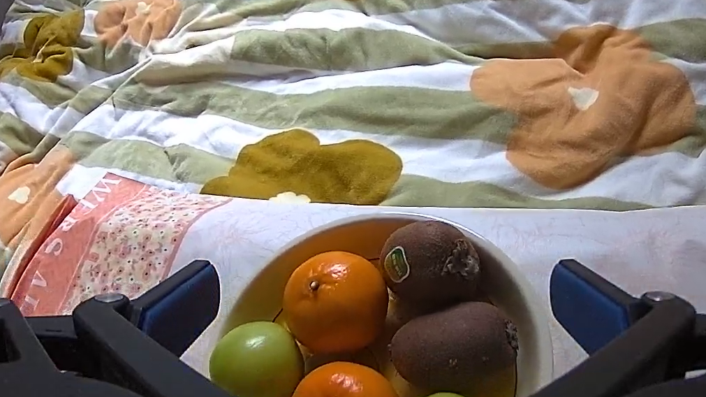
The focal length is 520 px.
width of the brown kiwi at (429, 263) less than 1 inch? (yes/no) No
For the brown kiwi to end up at the apple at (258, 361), does it shift right or left? left
What vertical direction in the picture is the apple from the brown kiwi, up or down? down
